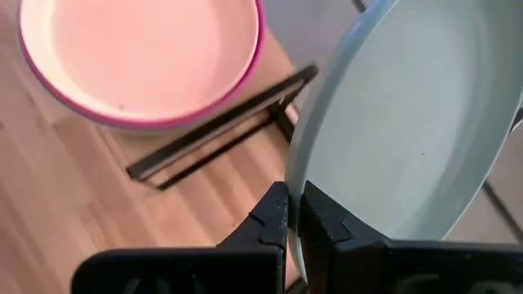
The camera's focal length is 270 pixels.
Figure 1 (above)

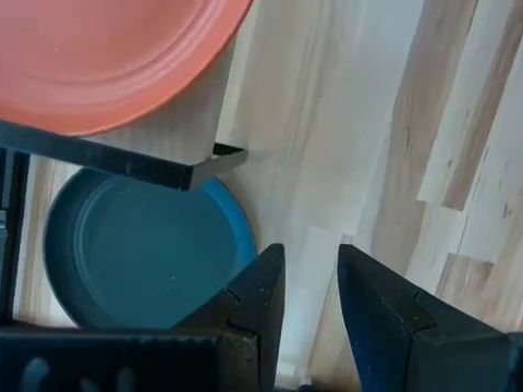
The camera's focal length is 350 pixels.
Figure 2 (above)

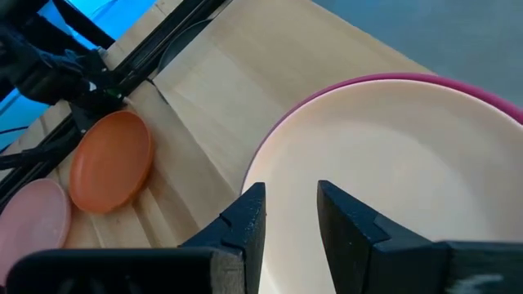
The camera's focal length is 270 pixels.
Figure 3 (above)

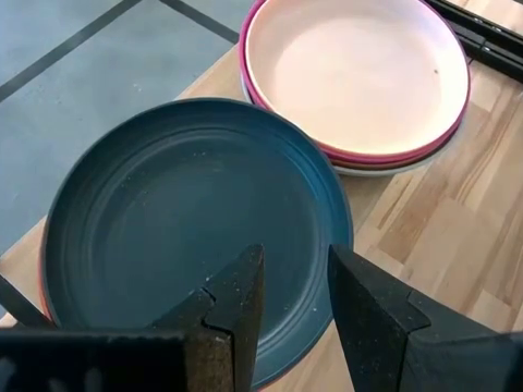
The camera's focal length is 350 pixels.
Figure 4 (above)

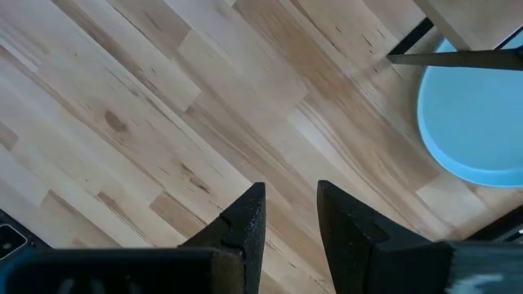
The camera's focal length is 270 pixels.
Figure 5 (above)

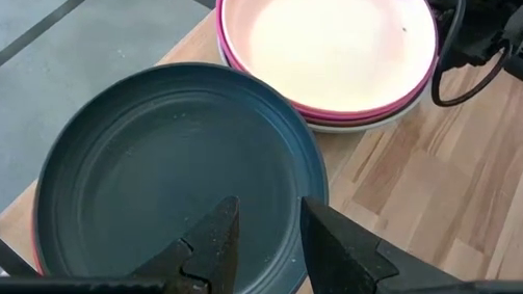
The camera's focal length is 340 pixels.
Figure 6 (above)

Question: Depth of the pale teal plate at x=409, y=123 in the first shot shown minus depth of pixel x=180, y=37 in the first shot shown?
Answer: -3.3 in.

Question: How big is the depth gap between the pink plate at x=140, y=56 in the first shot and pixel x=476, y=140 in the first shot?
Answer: 1.8 in.

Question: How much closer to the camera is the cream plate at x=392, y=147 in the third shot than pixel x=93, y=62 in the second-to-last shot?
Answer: 4.9 in.

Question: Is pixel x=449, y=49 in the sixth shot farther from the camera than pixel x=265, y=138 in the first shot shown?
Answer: No.

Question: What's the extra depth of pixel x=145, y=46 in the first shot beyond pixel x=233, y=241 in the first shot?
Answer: 7.0 in.

